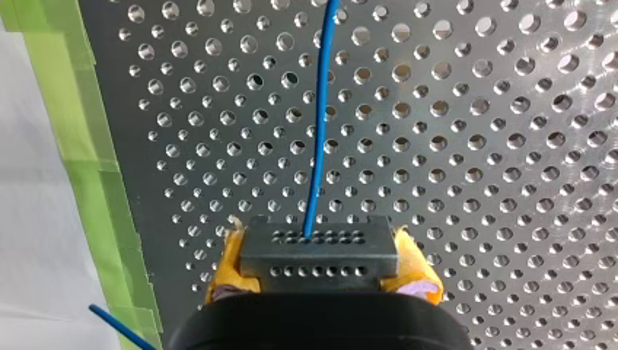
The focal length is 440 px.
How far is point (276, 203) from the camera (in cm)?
28.4
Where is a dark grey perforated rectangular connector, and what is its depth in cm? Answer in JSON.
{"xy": [340, 260], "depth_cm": 11.3}
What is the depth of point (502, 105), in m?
0.230
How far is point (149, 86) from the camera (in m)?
0.257
